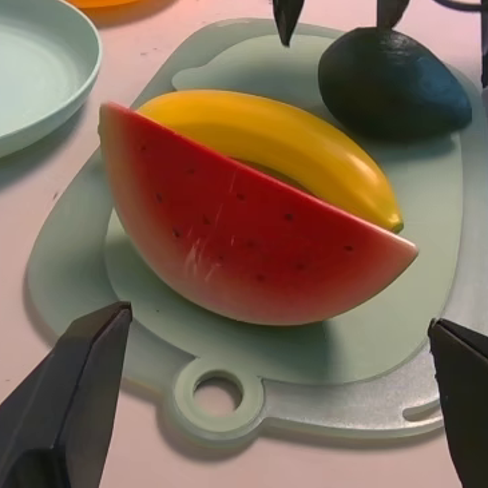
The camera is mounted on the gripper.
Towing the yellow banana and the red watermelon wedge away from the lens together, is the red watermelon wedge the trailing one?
Yes.
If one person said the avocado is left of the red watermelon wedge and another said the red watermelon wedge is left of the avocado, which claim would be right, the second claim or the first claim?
The second claim.
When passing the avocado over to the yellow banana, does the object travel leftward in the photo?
Yes.
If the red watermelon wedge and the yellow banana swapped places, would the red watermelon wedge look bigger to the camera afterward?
No.
